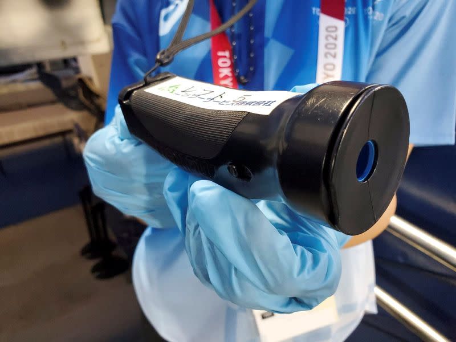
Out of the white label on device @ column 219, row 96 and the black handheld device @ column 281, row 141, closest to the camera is the black handheld device.
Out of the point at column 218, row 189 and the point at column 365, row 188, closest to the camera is the point at column 365, row 188.
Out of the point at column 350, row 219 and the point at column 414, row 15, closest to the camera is the point at column 350, row 219.
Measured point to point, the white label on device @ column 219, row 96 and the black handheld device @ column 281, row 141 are 6.1 centimetres apart.
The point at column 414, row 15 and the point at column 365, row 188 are 20.2 centimetres apart.
